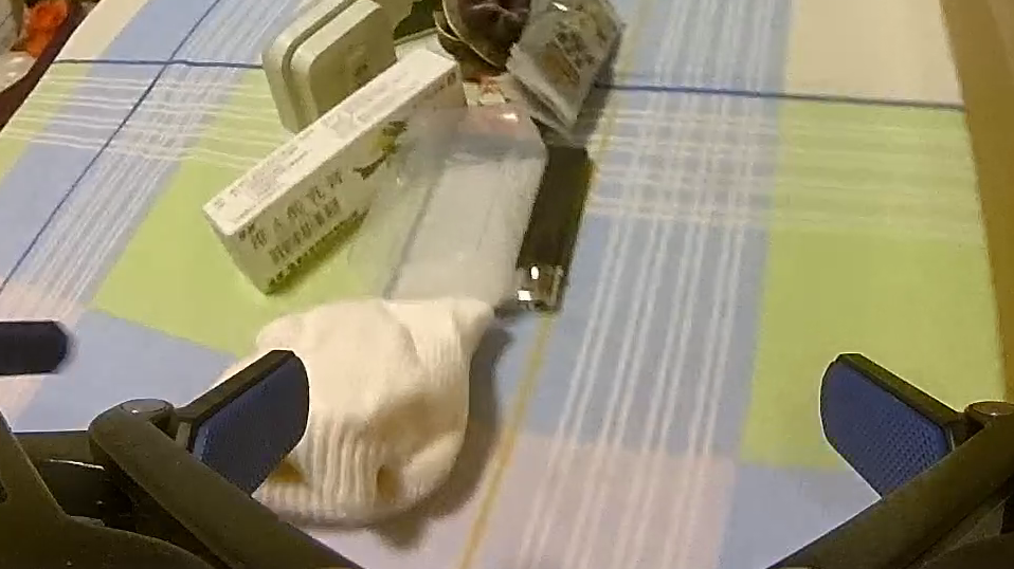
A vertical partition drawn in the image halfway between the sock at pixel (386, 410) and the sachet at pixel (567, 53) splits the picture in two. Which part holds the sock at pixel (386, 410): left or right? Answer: left
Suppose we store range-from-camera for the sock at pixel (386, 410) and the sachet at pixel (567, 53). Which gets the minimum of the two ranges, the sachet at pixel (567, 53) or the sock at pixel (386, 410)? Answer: the sock
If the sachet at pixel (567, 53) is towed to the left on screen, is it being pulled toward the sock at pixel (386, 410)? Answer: yes
